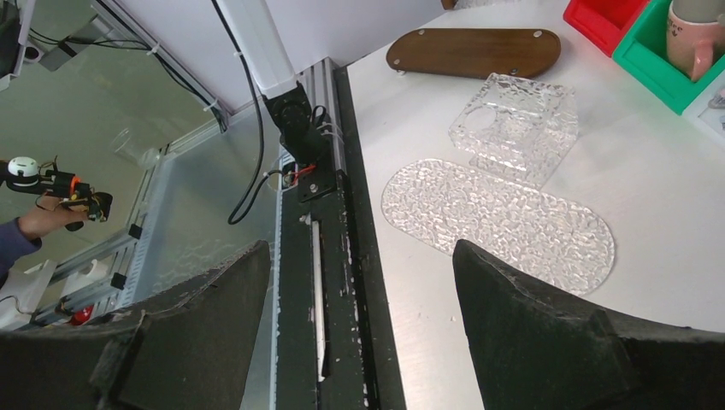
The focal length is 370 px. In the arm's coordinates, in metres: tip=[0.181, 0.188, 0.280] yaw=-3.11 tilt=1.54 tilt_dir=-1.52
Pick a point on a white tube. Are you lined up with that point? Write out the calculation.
White tube: at (248, 16)
Going straight down, the gripper lands at: (502, 378)
Offset right in the image ≈ -0.173 m
Offset up in the image ≈ 0.387 m
Image right, in the arm's axes = (cos(yaw), sin(yaw)) = (cos(-3.11), sin(-3.11)) = (-1.000, -0.032)
Image up, in the arm's axes = (-sin(yaw), cos(yaw)) = (0.032, -1.000)
Move = offset right × image right + offset up × image up = -0.173 × (-1.000, -0.032) + 0.387 × (0.032, -1.000) = (0.185, -0.381) m
Goal = tip + move = (0.181, 0.188) + (0.185, -0.381) = (0.366, -0.193) m
Length of the move = √(0.185² + (-0.381)²) = 0.424 m
Lined up (within 0.02 m)? 0.424 ≥ 0.02, so no
